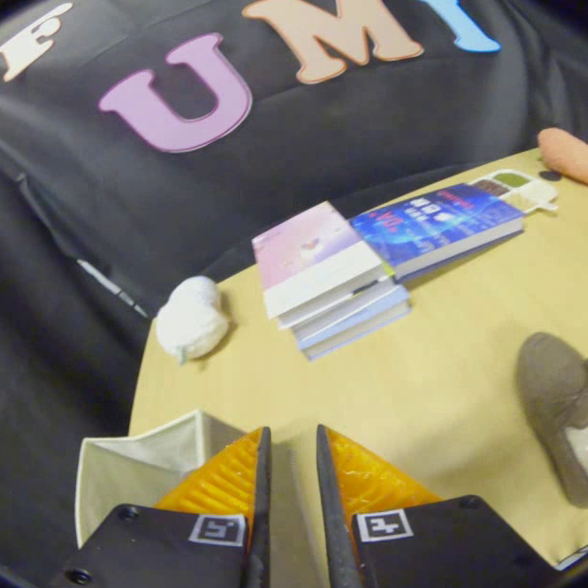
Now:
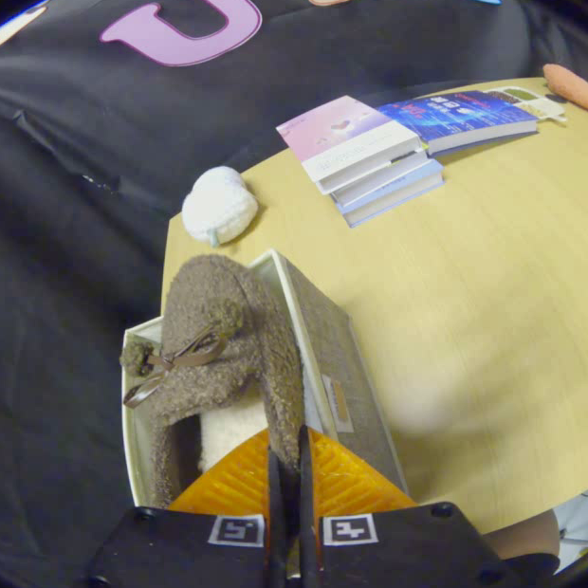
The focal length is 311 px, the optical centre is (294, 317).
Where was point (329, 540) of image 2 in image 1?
on the gripper
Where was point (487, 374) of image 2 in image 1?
hidden
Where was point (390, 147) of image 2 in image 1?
[351, 278]
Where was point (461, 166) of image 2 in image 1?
[431, 288]
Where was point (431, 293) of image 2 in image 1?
[375, 435]
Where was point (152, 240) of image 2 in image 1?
[134, 334]
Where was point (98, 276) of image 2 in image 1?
[78, 365]
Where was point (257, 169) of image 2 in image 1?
[234, 280]
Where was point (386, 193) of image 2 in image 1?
[345, 325]
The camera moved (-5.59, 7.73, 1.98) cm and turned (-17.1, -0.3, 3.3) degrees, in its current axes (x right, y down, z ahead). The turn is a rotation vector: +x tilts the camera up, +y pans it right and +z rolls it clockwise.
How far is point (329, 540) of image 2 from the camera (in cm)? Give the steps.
In image 1: it moves with the camera, so can't triangulate
Depth ~ 5.9 cm
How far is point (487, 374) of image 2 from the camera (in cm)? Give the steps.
In image 1: hidden, so can't triangulate
Depth ~ 26.0 cm
